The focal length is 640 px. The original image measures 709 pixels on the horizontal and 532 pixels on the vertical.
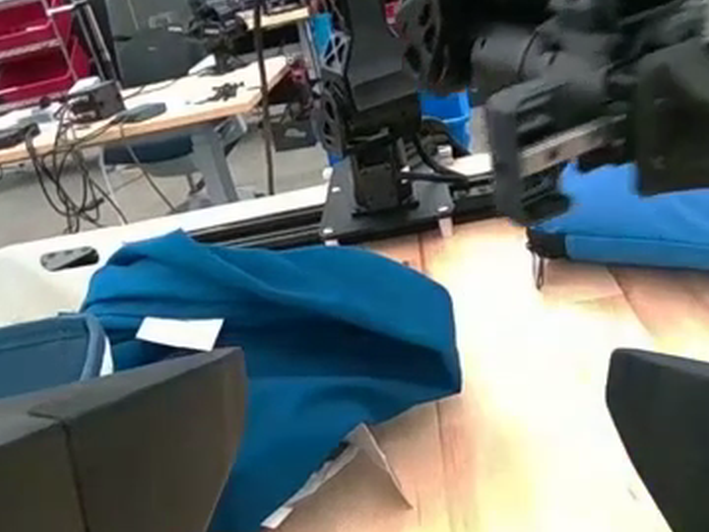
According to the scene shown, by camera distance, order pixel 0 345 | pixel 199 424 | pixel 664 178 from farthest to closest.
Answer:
pixel 0 345 → pixel 664 178 → pixel 199 424

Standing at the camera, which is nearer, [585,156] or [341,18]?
[585,156]

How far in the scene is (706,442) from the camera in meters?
0.082

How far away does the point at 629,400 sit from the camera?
3.89 inches

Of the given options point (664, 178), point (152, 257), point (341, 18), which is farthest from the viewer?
point (341, 18)

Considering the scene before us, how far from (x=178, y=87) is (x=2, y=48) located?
7.691 ft

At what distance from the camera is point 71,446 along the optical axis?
0.062 metres

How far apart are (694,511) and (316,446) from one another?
0.795 feet

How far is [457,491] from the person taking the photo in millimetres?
322

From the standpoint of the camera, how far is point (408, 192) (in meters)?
0.612

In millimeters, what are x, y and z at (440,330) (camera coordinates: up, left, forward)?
(-33, -45, 330)

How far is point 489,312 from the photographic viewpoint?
0.459 meters

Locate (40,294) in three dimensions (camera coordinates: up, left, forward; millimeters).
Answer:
(-26, 280, 575)

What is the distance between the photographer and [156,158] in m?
2.204

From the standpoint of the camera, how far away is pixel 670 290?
42.9 cm

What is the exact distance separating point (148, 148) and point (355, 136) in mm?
1790

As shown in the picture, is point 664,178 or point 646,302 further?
point 646,302

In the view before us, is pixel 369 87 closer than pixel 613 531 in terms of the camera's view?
No

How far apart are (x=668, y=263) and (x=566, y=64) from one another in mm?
218

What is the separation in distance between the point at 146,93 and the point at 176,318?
6.737 feet

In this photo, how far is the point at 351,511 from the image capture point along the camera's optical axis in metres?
0.328

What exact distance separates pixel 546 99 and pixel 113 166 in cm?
225.2

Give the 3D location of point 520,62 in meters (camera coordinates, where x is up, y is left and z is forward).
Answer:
(0.099, -0.081, 0.306)
